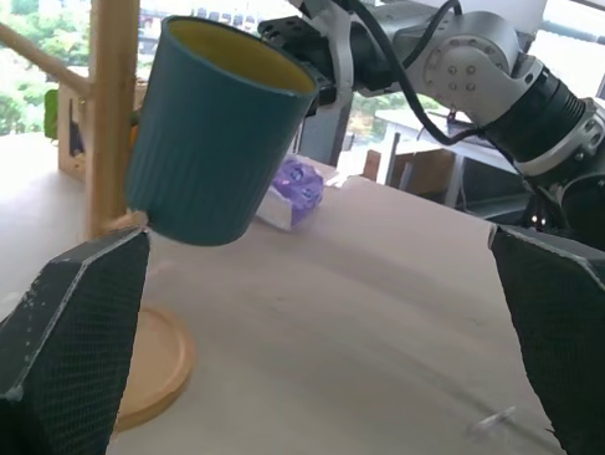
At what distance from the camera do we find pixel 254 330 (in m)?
0.379

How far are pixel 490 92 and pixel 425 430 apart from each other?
0.718 ft

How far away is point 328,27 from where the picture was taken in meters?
0.300

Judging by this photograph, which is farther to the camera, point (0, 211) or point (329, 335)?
point (0, 211)

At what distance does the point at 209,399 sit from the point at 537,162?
260 millimetres

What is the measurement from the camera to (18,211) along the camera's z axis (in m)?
0.467

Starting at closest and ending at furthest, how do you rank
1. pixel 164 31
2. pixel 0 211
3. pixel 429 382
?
1. pixel 164 31
2. pixel 429 382
3. pixel 0 211

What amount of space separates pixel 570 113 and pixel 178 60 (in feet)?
0.808

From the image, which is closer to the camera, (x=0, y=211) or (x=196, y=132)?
(x=196, y=132)

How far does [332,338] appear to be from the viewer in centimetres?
38.9

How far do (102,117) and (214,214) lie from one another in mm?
72

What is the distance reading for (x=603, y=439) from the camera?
70 mm

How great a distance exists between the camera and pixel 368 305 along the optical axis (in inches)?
17.43

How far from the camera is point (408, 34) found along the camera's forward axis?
1.021ft

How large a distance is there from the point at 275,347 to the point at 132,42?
0.235 metres

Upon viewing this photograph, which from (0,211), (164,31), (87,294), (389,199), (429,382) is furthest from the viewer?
(389,199)

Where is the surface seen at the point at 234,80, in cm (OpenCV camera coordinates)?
(-2.8, -6.0, 19.8)

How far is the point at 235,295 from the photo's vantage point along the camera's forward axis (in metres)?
0.416

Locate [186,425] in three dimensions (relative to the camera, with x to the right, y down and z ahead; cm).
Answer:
(-6.7, 11.6, 28.4)

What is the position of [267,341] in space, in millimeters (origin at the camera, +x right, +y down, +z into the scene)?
(-26, 86, 370)

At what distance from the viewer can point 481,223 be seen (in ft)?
2.295

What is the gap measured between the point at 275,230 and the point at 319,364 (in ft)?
0.694

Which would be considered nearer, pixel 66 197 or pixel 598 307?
pixel 598 307
